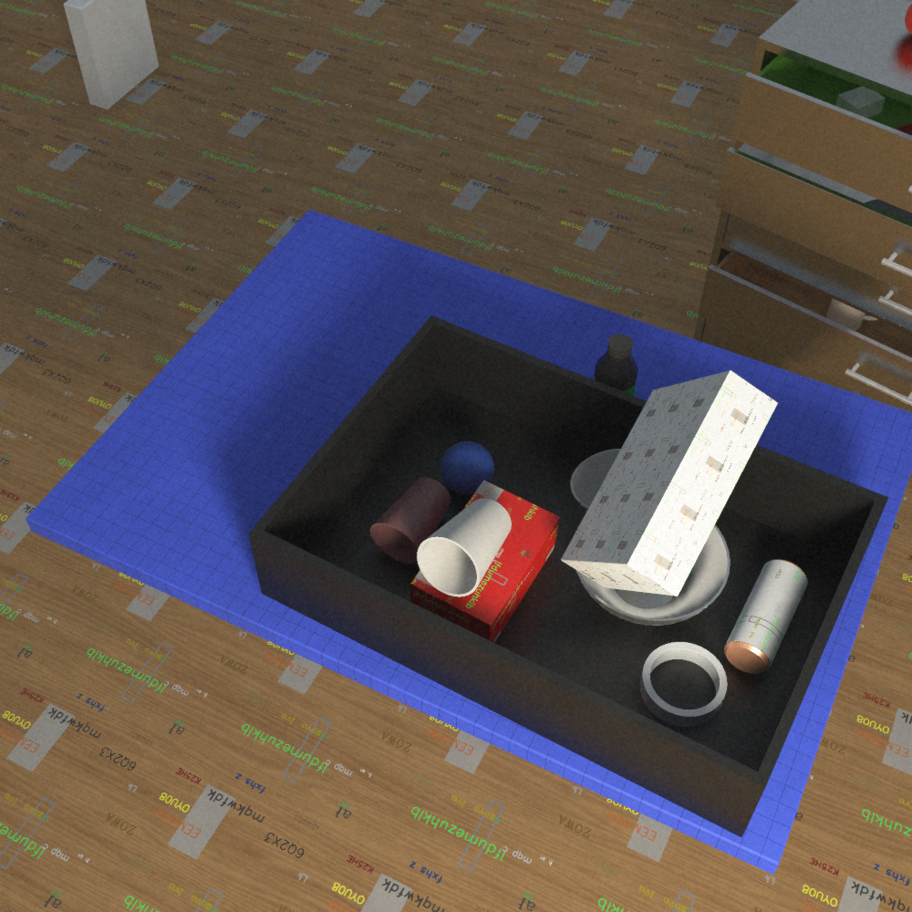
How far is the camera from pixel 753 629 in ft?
4.333

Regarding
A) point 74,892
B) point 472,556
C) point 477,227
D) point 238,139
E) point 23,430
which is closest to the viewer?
point 472,556

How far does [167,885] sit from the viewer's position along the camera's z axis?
6.358 feet

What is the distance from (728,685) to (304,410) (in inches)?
25.69

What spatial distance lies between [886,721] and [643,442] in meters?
1.112

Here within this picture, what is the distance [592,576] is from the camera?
131.2cm

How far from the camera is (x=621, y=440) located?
150.7 centimetres

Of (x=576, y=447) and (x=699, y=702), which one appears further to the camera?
(x=576, y=447)

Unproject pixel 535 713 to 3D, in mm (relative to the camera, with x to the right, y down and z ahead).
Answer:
(84, 273, 1270)

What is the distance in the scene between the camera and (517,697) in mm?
1265

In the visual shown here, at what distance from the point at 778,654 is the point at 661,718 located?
0.164 m

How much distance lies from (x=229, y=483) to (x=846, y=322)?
1.498 metres

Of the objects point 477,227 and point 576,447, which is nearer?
point 576,447

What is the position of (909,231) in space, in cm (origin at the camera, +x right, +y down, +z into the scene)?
(78.2, -38.7, 206.6)

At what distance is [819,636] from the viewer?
124.1 centimetres

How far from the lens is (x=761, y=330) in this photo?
2.463 m

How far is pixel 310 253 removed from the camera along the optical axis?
1804mm
